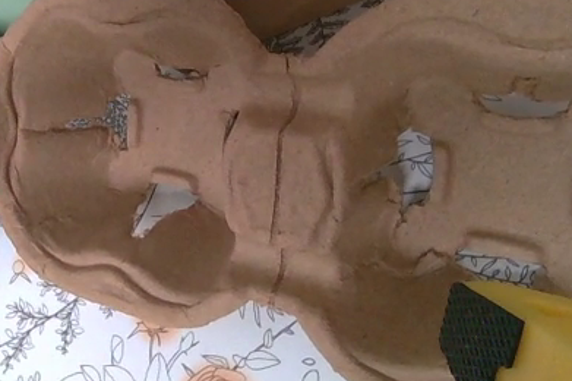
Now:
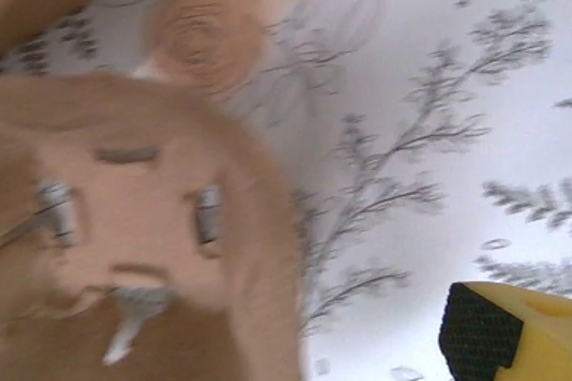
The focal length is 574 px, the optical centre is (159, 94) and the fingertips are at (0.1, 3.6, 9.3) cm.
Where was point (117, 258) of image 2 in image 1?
[478, 224]
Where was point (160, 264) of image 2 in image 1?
[533, 237]
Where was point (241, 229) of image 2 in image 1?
out of view
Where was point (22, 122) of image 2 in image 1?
[509, 35]
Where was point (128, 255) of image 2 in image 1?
[492, 222]
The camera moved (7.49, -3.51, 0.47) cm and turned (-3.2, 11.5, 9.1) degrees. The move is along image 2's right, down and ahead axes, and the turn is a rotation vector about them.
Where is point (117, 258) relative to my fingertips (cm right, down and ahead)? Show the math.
Match in image 1: (478, 224)
Lens distortion: small
With the camera's turn undone = (478, 224) rotated by (3.2, -11.5, -9.1) degrees = (351, 143)
Shift in x = 351 - 117 = 234 px
Pixels from centre = 351 - 159 = 192 px
Depth = (focal length * move right - pixels from centre * move ahead) / shift = (574 * 7.49 - 192 * 0.47) / 234 = (4299.26 - 90.24) / 234 = 4209.02 / 234 = 18.0 cm
Right of the camera = (x - centre x) * depth / focal length = (117 - 159) * 18.0 / 574 = -1.3 cm
Down from the camera = (y - centre y) * depth / focal length = (258 - 94) * 18.0 / 574 = 5.1 cm
Offset = (right, down, depth) - fingertips = (-1.3, 5.1, 18.0) - (0.1, 3.6, 9.3) = (-1.4, 1.5, 8.7) cm
Between the fingers? no
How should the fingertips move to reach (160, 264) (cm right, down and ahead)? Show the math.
Match in image 1: (533, 237)
Lens distortion: small
With the camera's turn undone = (533, 237) rotated by (3.2, -11.5, -9.1) degrees = (397, 145)
Shift in x = 397 - 160 = 237 px
Pixels from centre = 397 - 159 = 238 px
Depth = (focal length * move right - pixels from centre * move ahead) / shift = (574 * 7.49 - 238 * 0.47) / 237 = (4299.26 - 111.86) / 237 = 4187.4 / 237 = 17.7 cm
Right of the camera = (x - centre x) * depth / focal length = (160 - 159) * 17.7 / 574 = 0.0 cm
Down from the camera = (y - centre y) * depth / focal length = (264 - 94) * 17.7 / 574 = 5.2 cm
Offset = (right, down, depth) - fingertips = (0.0, 5.2, 17.7) - (0.1, 3.6, 9.3) = (-0.1, 1.6, 8.4) cm
Between the fingers? no
